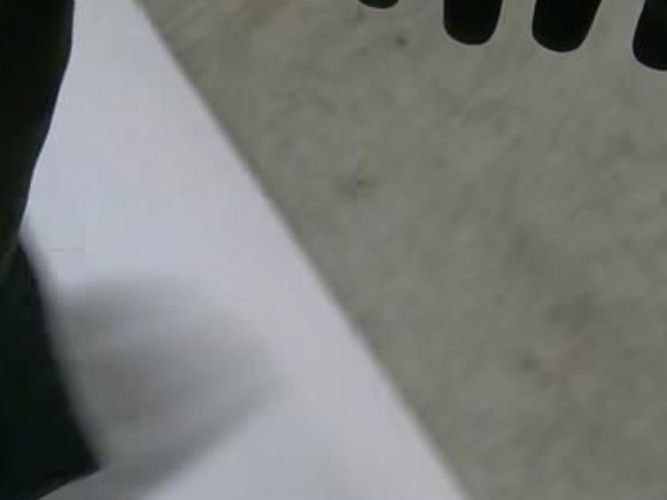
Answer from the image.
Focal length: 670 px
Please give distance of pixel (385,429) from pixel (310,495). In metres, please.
0.16
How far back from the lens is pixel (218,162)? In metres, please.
0.54
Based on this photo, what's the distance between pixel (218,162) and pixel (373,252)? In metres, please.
0.15
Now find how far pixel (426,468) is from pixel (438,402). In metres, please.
0.06
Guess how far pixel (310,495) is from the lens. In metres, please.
0.34
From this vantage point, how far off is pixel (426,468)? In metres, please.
0.52
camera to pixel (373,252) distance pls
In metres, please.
0.57
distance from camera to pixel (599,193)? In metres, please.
0.51
